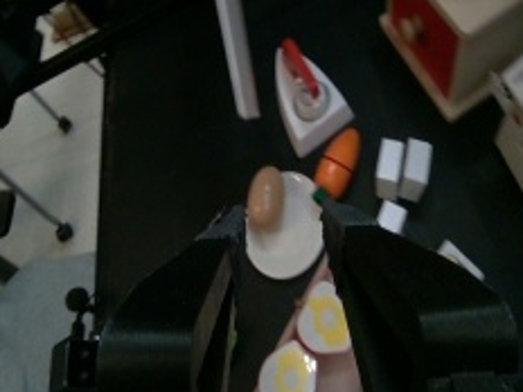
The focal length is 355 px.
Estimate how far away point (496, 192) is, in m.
0.358
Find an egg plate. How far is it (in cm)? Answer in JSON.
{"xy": [285, 248], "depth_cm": 40.7}
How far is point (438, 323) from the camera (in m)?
0.072
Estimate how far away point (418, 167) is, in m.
0.356
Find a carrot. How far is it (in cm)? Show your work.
Location: (339, 161)
Opposite edges: (326, 154), (353, 168)
Apparent size = sqrt((353 - 326)^2 + (168 - 154)^2) = 30 px
Real size: about 3.3 cm
Distance = focal length * real size / apparent size = 355 * 3.3 / 30 = 39.0 cm
